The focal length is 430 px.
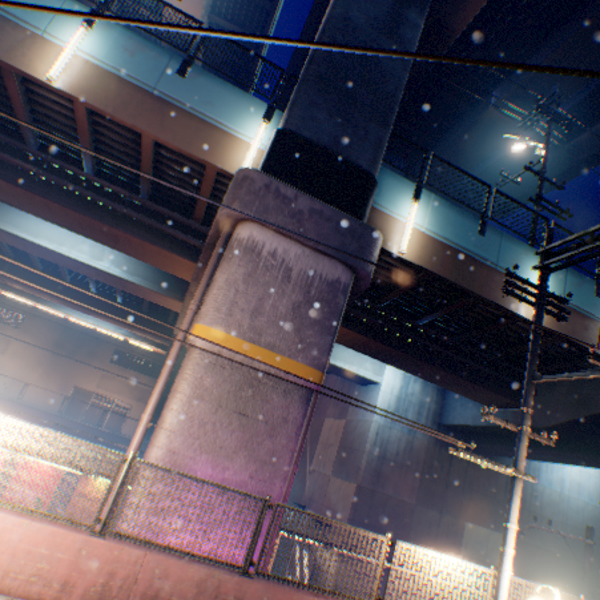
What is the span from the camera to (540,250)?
10255 millimetres

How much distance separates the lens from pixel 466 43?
76.0 ft

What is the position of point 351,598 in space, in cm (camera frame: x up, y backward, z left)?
(-529, -744, -92)

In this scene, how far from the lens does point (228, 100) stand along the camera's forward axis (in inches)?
465

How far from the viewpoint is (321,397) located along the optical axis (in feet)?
91.8

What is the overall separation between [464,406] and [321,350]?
1322 centimetres

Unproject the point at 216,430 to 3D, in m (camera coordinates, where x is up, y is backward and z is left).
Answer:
(-2.78, -8.98, 1.79)

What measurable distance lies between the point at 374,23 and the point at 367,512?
1931cm

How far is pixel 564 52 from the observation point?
20515 millimetres

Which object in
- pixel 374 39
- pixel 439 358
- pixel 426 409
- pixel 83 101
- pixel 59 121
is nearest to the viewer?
pixel 83 101

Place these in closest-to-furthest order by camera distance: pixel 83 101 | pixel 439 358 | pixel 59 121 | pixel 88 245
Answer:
pixel 83 101 → pixel 59 121 → pixel 439 358 → pixel 88 245

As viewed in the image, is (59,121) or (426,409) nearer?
(59,121)

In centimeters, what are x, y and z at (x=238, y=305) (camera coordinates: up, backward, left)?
(-13, -975, 141)

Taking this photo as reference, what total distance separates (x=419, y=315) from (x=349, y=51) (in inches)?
549

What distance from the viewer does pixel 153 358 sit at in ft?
160

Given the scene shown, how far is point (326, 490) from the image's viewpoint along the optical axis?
21915 millimetres

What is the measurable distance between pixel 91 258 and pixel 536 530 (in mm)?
25642

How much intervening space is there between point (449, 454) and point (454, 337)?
839 centimetres

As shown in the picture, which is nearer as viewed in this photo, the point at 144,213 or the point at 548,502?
the point at 144,213

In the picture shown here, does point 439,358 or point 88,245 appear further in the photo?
point 88,245

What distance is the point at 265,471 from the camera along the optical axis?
9104mm

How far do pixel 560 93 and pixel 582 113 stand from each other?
1.55 meters

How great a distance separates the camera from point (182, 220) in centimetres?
1382
